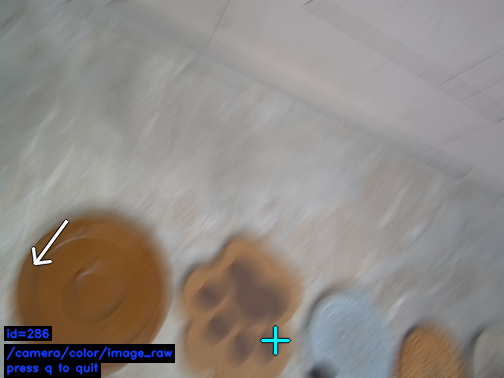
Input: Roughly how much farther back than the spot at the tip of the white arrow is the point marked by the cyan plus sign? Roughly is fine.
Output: 84 millimetres
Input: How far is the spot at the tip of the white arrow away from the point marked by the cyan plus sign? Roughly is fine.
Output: 210 millimetres
